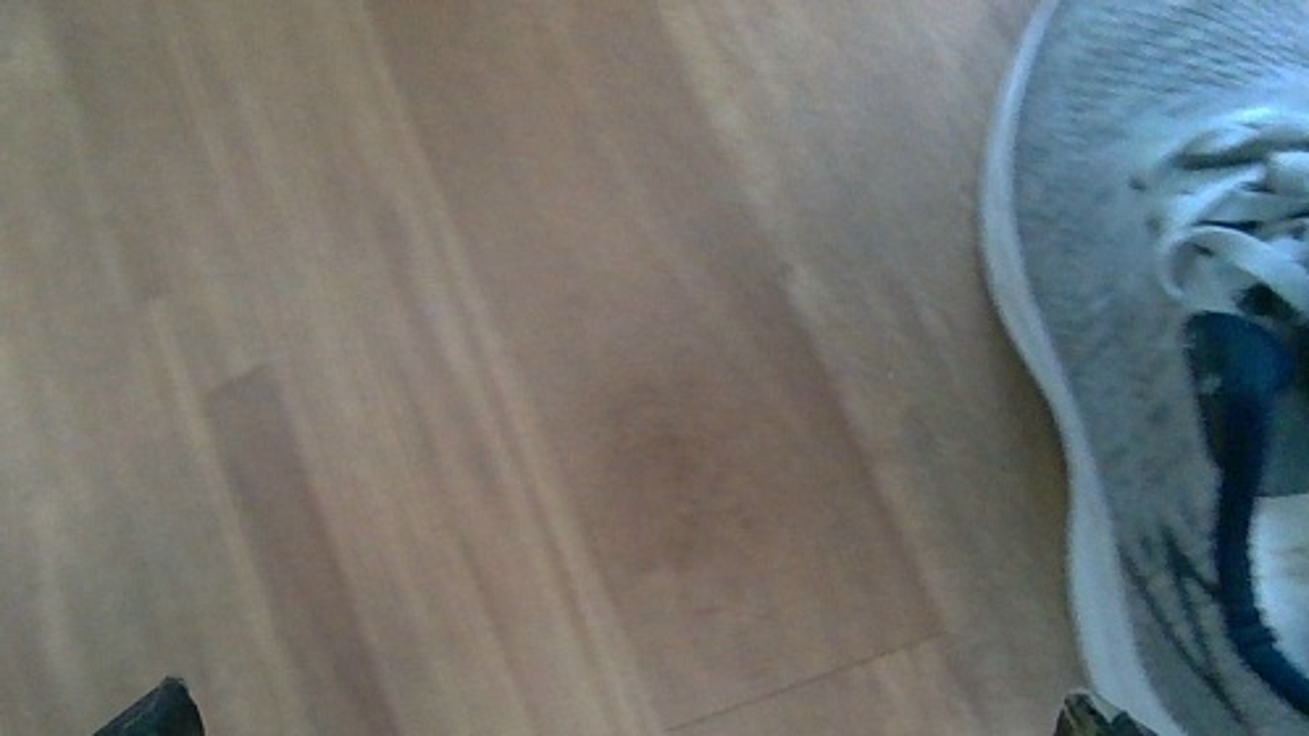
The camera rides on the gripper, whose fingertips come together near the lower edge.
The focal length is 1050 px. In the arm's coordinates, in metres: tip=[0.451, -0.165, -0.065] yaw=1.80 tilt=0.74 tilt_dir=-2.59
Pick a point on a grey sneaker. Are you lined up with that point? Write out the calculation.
Grey sneaker: pixel (1176, 182)
Going straight down, the gripper lands at: (752, 691)
Gap right in the image ≈ 0.114 m
Gap up in the image ≈ 0.132 m
Image right, in the arm's axes = (cos(yaw), sin(yaw)) = (cos(1.80), sin(1.80)) = (-0.227, 0.974)
Image up, in the arm's axes = (-sin(yaw), cos(yaw)) = (-0.974, -0.227)
Move = gap right * image right + gap up * image up = 0.114 * (-0.227, 0.974) + 0.132 * (-0.974, -0.227) = (-0.154, 0.081) m
Goal = tip + move = (0.451, -0.165) + (-0.154, 0.081) = (0.297, -0.084) m
Distance to move = sqrt((-0.154)^2 + 0.081^2) = 0.174 m
Lined up (within 0.02 m)? 0.174 >= 0.02, so no
